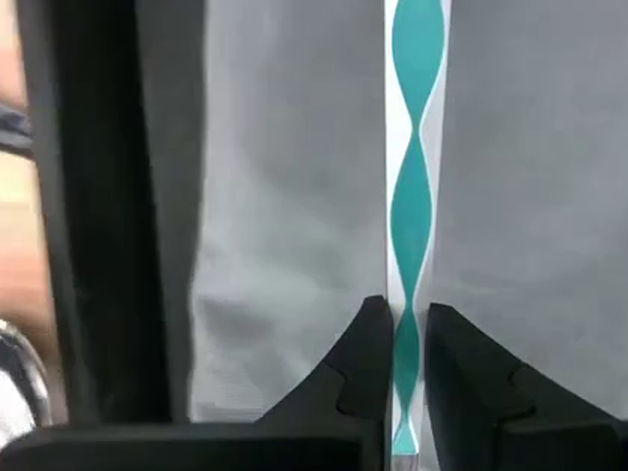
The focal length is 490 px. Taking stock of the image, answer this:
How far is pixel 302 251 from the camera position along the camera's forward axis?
14.9cm

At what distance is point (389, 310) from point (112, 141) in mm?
93

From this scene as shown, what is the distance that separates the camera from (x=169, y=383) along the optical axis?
0.546 feet

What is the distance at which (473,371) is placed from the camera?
0.233ft

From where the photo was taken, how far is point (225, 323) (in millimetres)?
157

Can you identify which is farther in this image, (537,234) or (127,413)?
(127,413)

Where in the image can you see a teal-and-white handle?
(413,157)

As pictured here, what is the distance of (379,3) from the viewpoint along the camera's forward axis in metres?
0.127

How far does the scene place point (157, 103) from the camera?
0.482ft

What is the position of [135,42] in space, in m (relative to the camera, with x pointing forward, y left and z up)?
(0.144, 0.051, 0.055)

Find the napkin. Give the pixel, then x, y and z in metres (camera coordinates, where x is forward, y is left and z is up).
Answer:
[254, 187], at (0.145, 0.017, 0.014)

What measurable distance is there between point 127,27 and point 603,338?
0.160 metres

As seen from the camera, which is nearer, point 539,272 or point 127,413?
point 539,272

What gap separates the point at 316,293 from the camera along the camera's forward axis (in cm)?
15.1

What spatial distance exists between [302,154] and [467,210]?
0.164 ft

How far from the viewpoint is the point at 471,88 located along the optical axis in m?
0.131

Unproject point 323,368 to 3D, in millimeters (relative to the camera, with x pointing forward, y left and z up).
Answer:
(73, -2, -20)

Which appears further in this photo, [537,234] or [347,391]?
[537,234]

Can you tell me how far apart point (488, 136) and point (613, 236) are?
43 millimetres
